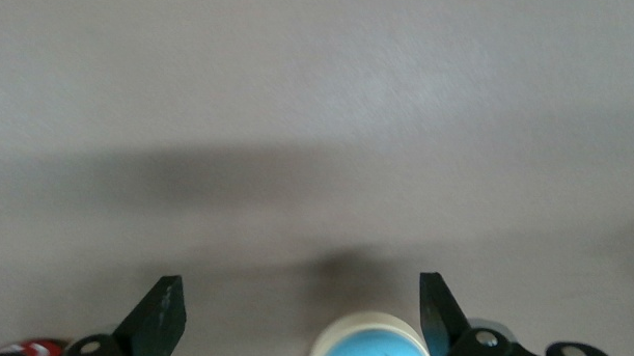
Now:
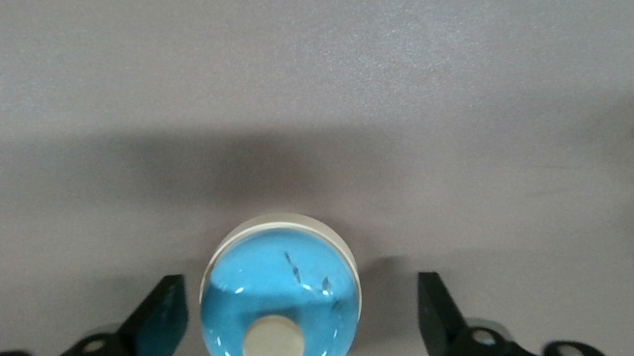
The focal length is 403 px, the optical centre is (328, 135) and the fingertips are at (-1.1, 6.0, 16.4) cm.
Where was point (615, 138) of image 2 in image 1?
[628, 252]
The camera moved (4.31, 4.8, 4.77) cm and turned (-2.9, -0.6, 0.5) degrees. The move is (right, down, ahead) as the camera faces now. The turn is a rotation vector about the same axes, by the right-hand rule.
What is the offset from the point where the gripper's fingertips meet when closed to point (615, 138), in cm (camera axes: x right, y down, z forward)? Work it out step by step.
Match in image 1: (628, 252)
Lens distortion: small
Corrected for the turn = (628, 252) rotated by (2.9, 0.6, -0.5) degrees = (632, 228)
Parallax in y = 228 - 138 = 90 px
Pixels from centre = 228 - 135 = 93 px
Depth = (focal length * move down - pixels from centre * move ahead) / parallax = (403 * 4.8 - 93 * 4.77) / 90 = (1934.4 - 443.61) / 90 = 1490.79 / 90 = 16.6 cm
Right of the camera ≈ 12.0 cm
Down from the camera ≈ 0.1 cm
From the fingertips = (right, down, depth) - fingertips = (12.0, 0.1, 16.6) - (-1.1, 6.0, 16.4) = (13.1, -5.9, 0.2) cm
Is that point where the fingertips would close? no
